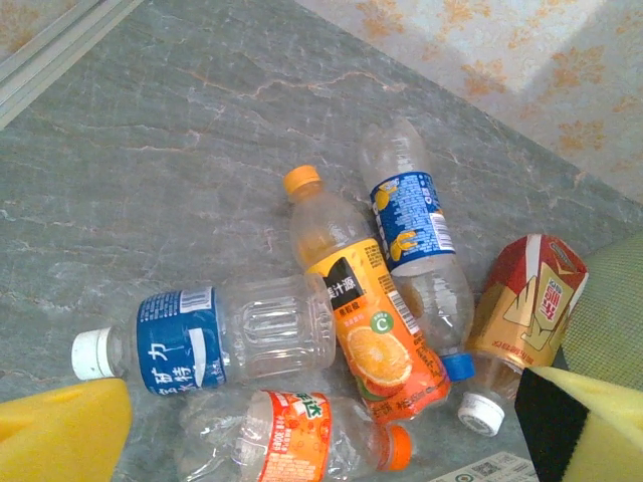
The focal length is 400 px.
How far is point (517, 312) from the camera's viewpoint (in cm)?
31.7

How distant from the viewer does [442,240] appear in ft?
1.056

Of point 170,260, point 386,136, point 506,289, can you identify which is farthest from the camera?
point 386,136

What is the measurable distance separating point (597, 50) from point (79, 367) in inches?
21.18

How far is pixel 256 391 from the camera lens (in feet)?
0.823

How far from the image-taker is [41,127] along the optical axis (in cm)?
31.6

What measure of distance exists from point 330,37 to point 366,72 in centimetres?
6.1

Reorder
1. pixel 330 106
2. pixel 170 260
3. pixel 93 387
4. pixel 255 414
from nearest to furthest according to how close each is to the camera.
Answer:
1. pixel 93 387
2. pixel 255 414
3. pixel 170 260
4. pixel 330 106

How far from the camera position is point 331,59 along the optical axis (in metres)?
0.451

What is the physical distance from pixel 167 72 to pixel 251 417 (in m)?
0.318

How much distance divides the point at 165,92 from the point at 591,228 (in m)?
0.505

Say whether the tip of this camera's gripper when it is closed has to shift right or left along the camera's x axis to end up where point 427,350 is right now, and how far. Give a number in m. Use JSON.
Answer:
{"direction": "right", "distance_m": 0.078}

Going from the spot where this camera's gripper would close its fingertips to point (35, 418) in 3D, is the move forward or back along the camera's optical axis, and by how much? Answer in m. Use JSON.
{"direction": "back", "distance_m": 0.022}

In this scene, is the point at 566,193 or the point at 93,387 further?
the point at 566,193

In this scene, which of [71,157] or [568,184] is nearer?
[71,157]

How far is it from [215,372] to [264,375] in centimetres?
3.2

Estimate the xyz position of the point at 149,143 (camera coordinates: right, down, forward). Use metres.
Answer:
(-0.145, -0.085, 0.340)

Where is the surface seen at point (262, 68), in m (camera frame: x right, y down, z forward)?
(-0.057, -0.182, 0.414)

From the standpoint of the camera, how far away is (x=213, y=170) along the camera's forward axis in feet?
1.147

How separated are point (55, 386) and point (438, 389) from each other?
0.252m

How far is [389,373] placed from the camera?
26.8 centimetres

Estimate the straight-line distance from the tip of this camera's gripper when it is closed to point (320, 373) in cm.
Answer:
22.6

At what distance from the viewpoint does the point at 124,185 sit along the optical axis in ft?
1.046

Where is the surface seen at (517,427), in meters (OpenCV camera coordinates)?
(0.177, 0.163, 0.344)

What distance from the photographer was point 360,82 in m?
0.451

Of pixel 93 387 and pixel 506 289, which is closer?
pixel 93 387

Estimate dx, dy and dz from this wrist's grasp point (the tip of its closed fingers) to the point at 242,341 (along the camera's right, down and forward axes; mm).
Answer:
(-46, 26, 145)
